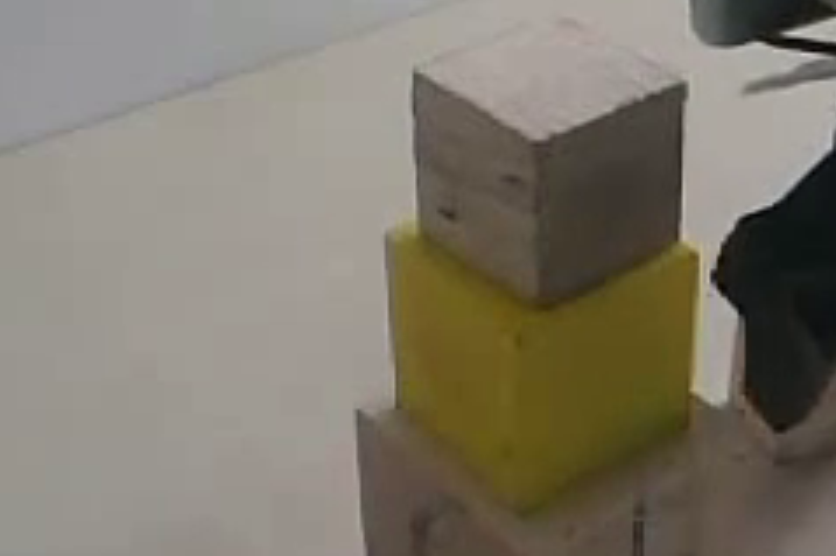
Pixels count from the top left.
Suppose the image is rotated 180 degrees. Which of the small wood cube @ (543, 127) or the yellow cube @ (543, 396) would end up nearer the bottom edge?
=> the small wood cube
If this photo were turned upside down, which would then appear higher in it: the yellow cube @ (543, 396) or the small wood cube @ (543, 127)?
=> the yellow cube
